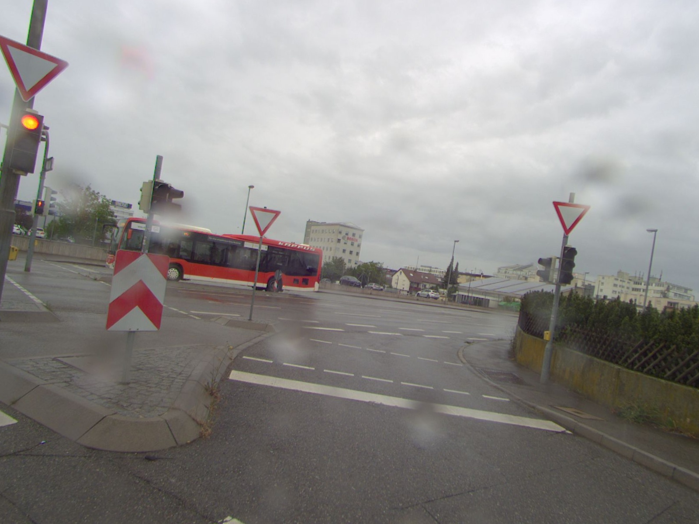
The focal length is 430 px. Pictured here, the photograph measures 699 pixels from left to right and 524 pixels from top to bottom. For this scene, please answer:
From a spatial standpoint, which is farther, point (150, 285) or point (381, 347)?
point (381, 347)

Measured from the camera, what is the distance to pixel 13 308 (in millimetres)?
8081

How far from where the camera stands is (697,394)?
20.6 ft

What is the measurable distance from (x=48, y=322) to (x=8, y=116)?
3.45m

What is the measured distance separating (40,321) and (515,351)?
43.4ft

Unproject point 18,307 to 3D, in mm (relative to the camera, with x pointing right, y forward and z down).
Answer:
(-6135, 8285, 817)

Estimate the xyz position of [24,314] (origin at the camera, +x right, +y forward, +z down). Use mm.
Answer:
(-5624, 7737, 885)

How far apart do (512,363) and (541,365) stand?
1.63 meters

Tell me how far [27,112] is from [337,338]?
8264mm

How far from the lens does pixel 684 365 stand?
6.59 m

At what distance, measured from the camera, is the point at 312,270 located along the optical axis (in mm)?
28437

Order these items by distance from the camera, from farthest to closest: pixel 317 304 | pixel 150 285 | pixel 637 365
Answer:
pixel 317 304 > pixel 637 365 > pixel 150 285

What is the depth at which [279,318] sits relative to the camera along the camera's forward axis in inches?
572

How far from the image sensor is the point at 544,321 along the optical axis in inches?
457

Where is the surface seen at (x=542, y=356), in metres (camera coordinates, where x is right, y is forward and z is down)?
(5.05, 10.98, 2.37)

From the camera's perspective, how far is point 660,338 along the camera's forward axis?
7068mm

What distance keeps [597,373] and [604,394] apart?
0.49 metres

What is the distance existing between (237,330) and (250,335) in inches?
27.6

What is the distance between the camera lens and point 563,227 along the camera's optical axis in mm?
9649

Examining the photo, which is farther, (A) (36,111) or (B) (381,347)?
(B) (381,347)

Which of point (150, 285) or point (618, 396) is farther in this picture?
point (618, 396)

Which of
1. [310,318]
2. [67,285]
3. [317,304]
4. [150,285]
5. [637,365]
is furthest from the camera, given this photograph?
[317,304]

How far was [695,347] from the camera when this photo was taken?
6.58 meters
